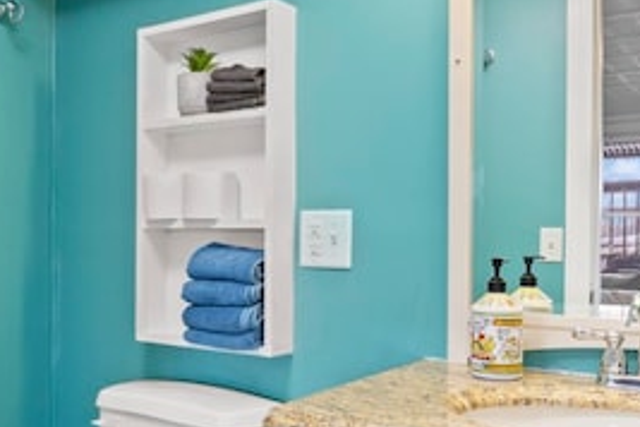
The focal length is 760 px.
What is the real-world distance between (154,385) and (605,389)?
1028 millimetres

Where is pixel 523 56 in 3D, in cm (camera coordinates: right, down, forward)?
(40, -31, 162)

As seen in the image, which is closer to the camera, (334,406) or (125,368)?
(334,406)

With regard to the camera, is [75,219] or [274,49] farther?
[75,219]

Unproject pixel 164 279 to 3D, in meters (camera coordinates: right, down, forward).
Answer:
(-0.42, 0.18, 1.99)

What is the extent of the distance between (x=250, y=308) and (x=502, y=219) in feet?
1.90

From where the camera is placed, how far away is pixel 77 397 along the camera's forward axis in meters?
2.17

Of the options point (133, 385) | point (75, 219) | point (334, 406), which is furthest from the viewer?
point (75, 219)

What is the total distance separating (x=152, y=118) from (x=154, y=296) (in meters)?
0.47

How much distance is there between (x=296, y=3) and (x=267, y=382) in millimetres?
928

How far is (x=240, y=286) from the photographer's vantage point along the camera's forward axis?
175 centimetres

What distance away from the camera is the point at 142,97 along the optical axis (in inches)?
75.7

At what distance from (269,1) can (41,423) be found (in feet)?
4.61

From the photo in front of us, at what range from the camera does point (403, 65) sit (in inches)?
67.6

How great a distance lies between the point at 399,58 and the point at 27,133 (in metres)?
1.13

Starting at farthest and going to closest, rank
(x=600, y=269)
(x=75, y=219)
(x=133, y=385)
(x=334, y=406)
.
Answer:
(x=75, y=219) → (x=133, y=385) → (x=600, y=269) → (x=334, y=406)

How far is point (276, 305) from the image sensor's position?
1.76 m

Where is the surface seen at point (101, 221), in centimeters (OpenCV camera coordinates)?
(-64, 2, 215)

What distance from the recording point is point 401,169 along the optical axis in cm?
171

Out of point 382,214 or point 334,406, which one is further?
point 382,214

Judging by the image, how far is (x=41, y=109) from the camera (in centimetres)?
221

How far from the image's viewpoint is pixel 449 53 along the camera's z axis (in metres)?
1.65

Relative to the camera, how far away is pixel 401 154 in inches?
67.5
